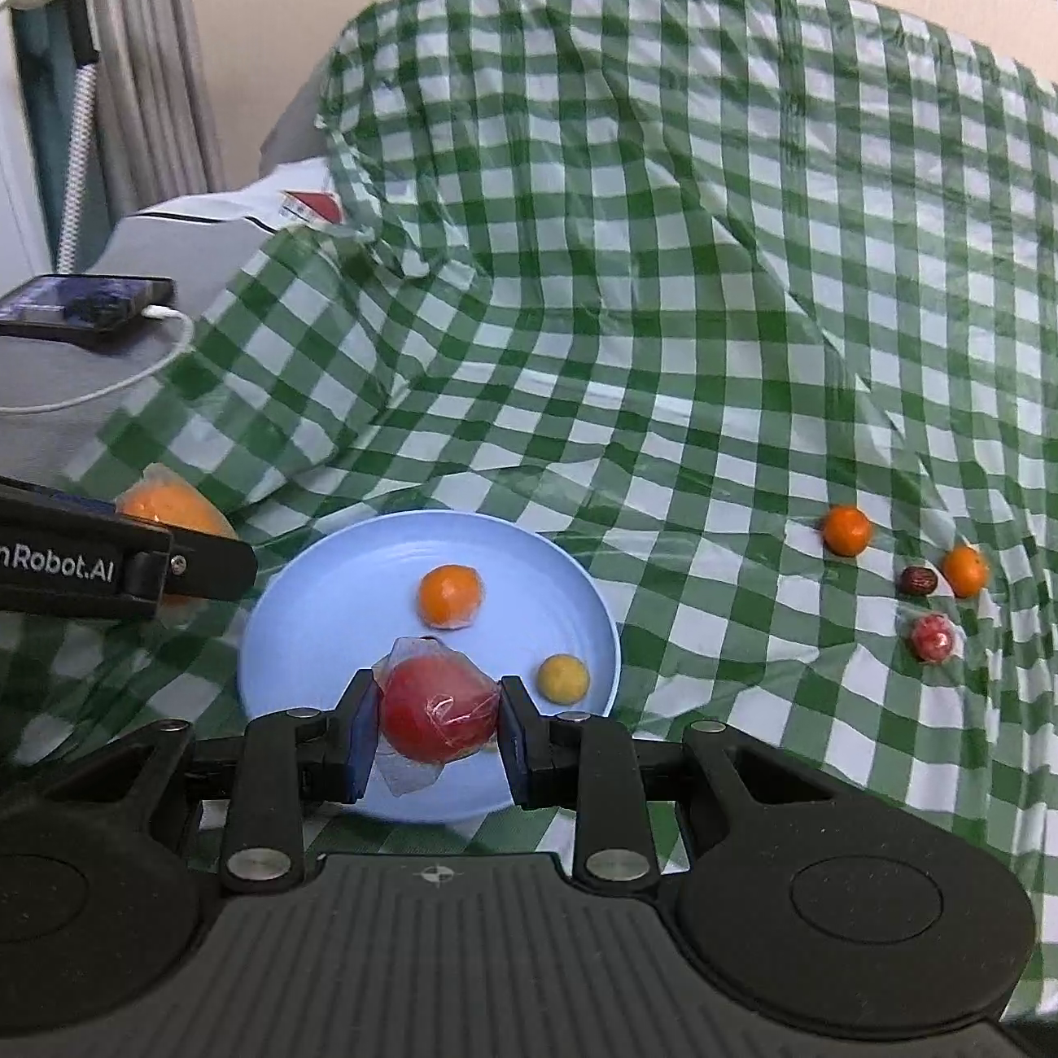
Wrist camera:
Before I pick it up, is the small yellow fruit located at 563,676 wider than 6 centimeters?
No
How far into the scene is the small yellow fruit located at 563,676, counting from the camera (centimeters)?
The small yellow fruit located at 563,676 sits about 29.5 centimeters away.
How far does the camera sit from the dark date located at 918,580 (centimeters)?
32.3 centimeters from the camera.
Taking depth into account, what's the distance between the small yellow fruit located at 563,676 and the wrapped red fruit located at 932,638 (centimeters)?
Roughly 24.4 centimeters in a straight line.
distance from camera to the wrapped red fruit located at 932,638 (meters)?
The wrapped red fruit located at 932,638 sits about 0.284 meters away.
